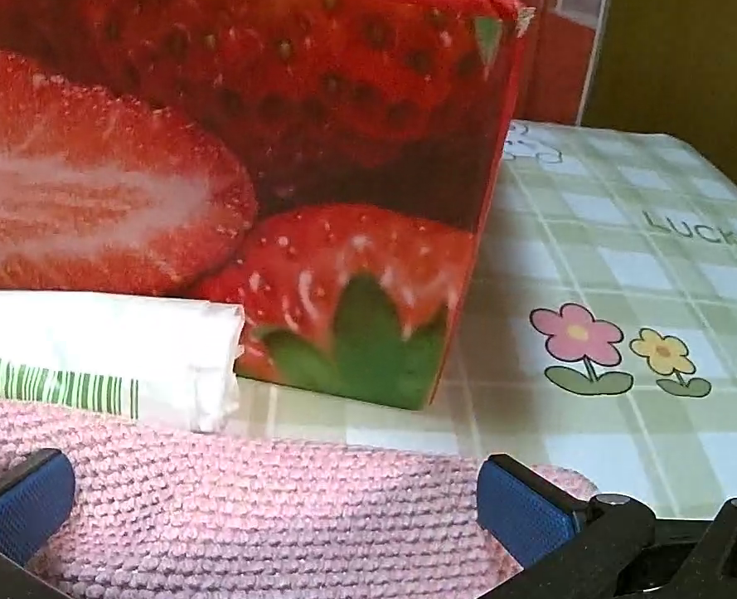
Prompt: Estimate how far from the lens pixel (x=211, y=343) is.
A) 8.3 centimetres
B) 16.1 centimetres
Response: B

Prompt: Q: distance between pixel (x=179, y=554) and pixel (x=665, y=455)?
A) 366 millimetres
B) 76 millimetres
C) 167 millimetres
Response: C

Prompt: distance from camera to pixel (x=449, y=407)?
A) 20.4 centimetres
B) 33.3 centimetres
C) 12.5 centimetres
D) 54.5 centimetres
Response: A

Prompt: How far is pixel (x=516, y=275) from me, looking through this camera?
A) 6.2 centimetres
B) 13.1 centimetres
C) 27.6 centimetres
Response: C

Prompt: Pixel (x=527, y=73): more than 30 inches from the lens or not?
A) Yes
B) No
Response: B

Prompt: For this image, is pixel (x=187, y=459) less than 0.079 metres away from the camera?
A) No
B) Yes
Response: A

